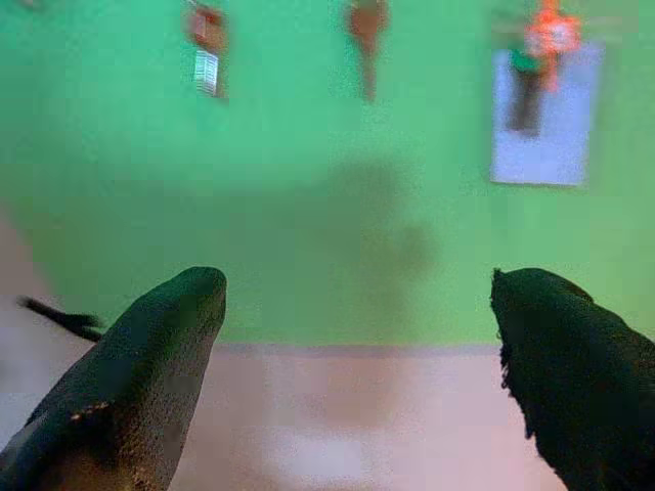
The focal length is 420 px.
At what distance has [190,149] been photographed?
0.269m

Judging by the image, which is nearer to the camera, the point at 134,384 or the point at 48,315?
the point at 134,384

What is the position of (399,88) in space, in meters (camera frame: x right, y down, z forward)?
(0.041, -0.088, 0.238)

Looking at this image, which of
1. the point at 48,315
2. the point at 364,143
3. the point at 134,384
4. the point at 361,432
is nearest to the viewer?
the point at 134,384

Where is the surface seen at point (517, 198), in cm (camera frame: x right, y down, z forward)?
(12.3, -2.8, 26.9)

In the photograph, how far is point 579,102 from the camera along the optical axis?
0.231 metres

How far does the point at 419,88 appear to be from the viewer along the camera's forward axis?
0.237 m

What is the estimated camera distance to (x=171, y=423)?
0.072m

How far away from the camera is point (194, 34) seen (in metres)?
0.229

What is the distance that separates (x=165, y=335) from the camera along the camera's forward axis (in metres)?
0.070

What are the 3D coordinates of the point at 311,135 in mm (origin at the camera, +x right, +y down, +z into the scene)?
(-10, -65, 257)

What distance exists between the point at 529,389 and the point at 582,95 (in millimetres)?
207

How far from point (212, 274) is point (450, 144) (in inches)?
7.77

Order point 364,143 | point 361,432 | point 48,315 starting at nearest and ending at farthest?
point 364,143 < point 48,315 < point 361,432

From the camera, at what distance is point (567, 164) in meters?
0.249

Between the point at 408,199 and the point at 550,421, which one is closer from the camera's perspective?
the point at 550,421

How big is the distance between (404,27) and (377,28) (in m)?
0.015

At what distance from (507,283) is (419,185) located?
0.594ft

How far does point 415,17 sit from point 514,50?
0.183 ft

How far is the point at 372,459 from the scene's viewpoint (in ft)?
1.491

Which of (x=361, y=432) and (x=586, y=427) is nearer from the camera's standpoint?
(x=586, y=427)

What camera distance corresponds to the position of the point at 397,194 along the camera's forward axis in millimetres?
274

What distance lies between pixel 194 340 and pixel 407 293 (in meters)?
0.252
